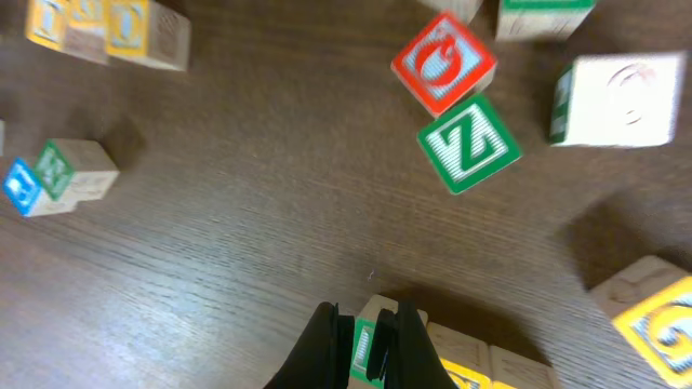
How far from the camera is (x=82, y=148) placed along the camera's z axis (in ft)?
0.766

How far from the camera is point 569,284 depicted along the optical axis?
15.7 centimetres

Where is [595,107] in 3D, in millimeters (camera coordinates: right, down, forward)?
(88, -30, 122)

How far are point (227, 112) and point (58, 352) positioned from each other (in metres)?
0.253

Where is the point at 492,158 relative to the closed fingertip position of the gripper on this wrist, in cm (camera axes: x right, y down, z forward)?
(5.8, -4.9, 4.0)

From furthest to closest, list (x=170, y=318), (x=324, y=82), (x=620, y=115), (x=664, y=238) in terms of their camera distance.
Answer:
1. (x=170, y=318)
2. (x=324, y=82)
3. (x=664, y=238)
4. (x=620, y=115)

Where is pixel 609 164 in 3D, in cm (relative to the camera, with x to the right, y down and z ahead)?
(11.3, -1.2, 14.8)

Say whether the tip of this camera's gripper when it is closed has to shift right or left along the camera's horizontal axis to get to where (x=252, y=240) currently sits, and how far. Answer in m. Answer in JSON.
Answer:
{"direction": "left", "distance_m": 0.054}

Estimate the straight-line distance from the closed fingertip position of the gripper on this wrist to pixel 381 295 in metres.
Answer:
0.096

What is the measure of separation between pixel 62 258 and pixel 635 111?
36.4 centimetres

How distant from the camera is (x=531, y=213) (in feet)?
0.524

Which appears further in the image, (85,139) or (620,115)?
(85,139)

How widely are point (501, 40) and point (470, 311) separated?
5.06 inches

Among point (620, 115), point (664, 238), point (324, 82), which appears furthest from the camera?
point (324, 82)

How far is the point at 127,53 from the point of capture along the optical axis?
194 mm

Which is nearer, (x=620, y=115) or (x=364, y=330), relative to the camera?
(x=620, y=115)

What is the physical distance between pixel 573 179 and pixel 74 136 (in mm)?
320

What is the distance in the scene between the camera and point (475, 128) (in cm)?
13.6

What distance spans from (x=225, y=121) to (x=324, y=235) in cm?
9.2

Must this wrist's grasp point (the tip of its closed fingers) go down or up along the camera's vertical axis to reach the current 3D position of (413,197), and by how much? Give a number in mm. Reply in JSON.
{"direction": "up", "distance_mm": 33}

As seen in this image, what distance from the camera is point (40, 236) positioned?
0.280 metres

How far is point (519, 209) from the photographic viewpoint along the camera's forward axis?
16.1 cm

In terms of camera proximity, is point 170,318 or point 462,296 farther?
point 170,318

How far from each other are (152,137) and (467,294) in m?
0.215

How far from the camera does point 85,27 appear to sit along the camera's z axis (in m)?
0.204

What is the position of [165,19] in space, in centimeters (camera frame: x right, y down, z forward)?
(-10.0, -9.9, 19.7)

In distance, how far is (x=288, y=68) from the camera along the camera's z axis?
7.66 inches
